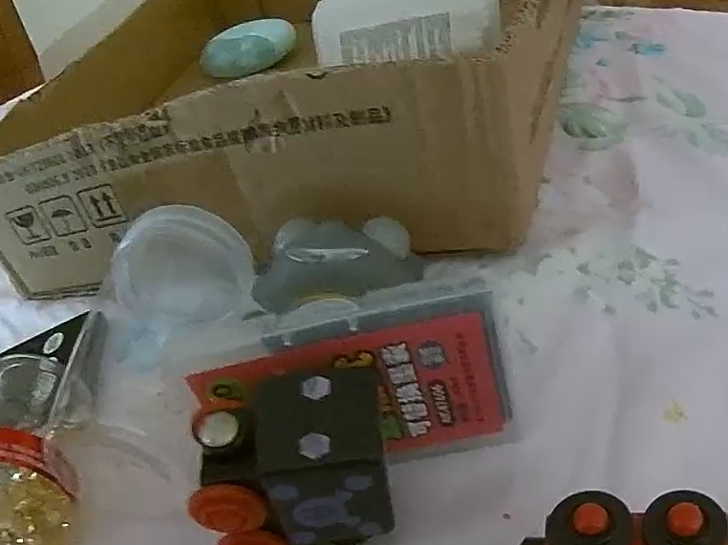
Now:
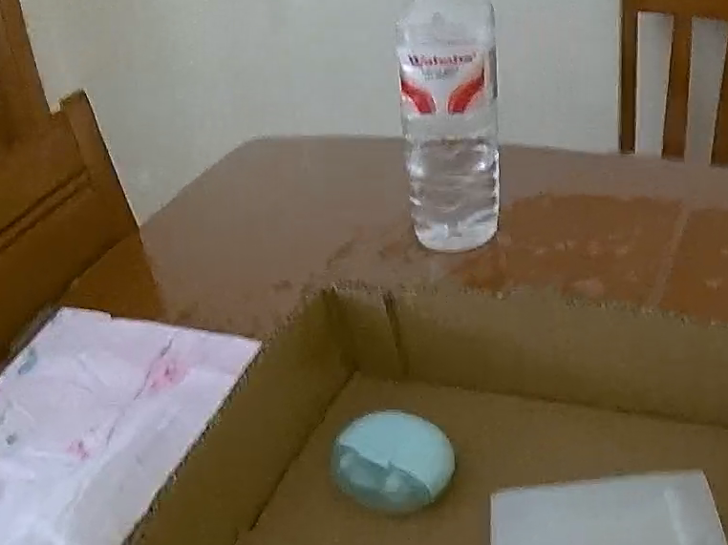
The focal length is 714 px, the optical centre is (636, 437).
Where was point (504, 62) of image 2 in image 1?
out of view
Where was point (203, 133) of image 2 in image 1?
hidden
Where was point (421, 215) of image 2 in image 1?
out of view
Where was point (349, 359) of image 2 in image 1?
[219, 23]
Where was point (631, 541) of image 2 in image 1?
out of view
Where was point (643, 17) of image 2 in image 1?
out of view
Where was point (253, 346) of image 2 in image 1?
hidden
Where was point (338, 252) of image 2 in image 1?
hidden
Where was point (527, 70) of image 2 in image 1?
out of view
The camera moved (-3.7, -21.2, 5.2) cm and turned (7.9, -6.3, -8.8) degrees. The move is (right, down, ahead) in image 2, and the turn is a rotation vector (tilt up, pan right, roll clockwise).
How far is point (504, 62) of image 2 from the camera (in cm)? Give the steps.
Match in image 1: out of view, so can't triangulate
Estimated depth ≈ 113.5 cm
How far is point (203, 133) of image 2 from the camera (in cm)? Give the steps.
Match in image 1: hidden, so can't triangulate
Estimated depth ≈ 134.6 cm
